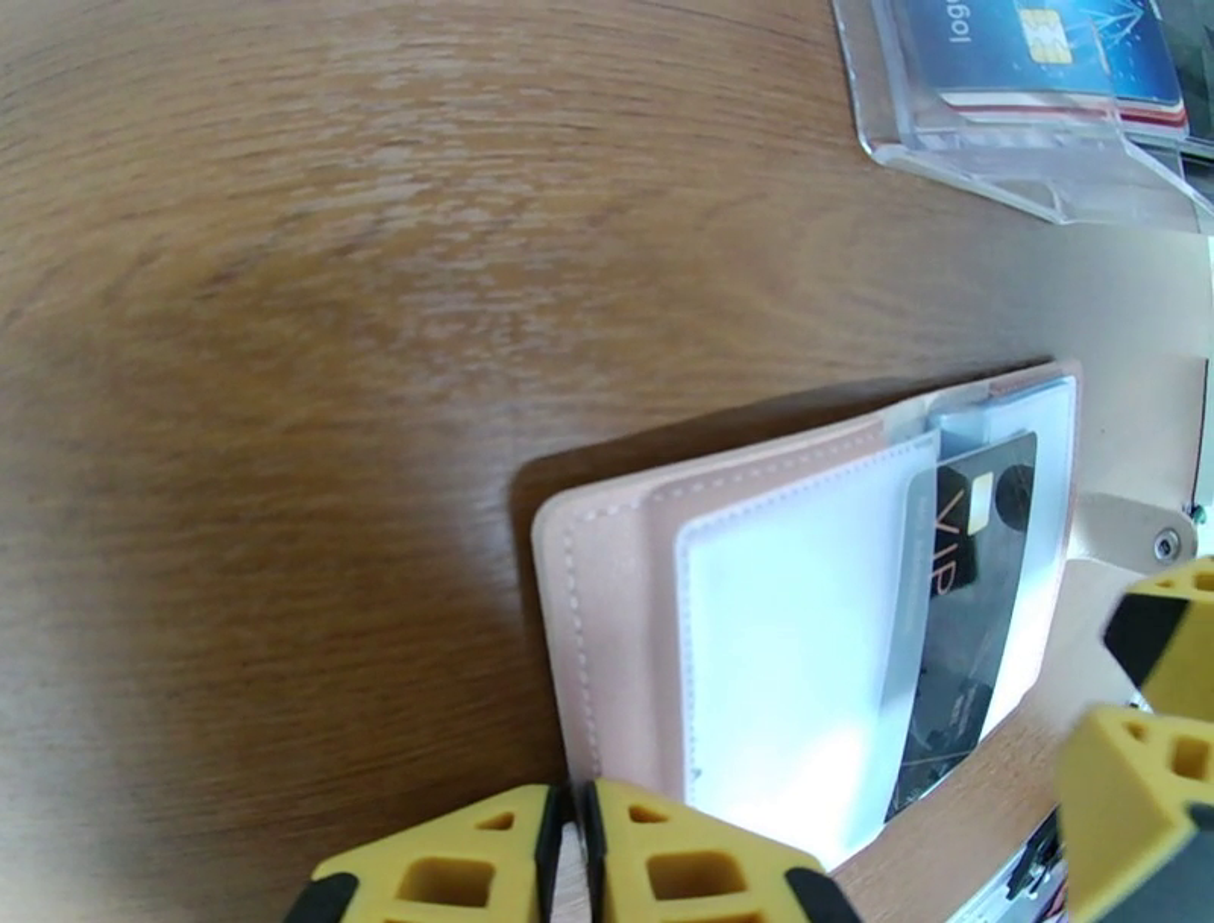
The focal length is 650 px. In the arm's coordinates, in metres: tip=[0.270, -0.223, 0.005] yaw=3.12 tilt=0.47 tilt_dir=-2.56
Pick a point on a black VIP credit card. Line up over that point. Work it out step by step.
Black VIP credit card: pixel (984, 488)
Spot straight below the gripper: (594, 790)
Error right in the picture ≈ 0.086 m
Error up in the picture ≈ 0.042 m
Picture right, in the arm's axes = (cos(yaw), sin(yaw)) = (cos(3.12), sin(3.12)) = (-1.000, 0.022)
Picture up, in the arm's axes = (-sin(yaw), cos(yaw)) = (-0.022, -1.000)
Move = error right × picture right + error up × picture up = 0.086 × (-1.000, 0.022) + 0.042 × (-0.022, -1.000) = (-0.087, -0.040) m
Target = tip + move = (0.270, -0.223) + (-0.087, -0.040) = (0.183, -0.263) m
Distance to move = √((-0.087)² + (-0.040)²) = 0.096 m
Lined up before moving (within 0.02 m)? 0.096 ≥ 0.02, so no
